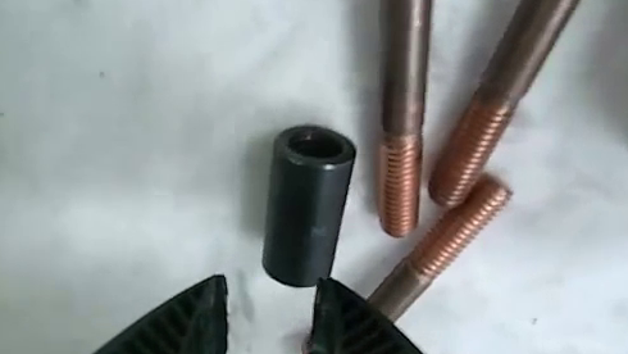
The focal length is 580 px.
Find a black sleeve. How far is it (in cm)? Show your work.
Position in the image: (306, 203)
Edges: (296, 287), (317, 125)
Apparent size = √((317 - 296)² + (287 - 125)²) = 163 px
Real size ≈ 4.1 cm
Depth = focal length × real size / apparent size = 580 × 4.1 / 163 = 14.6 cm
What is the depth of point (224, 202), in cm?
14.7
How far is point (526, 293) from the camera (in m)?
0.17
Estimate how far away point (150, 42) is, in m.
0.12
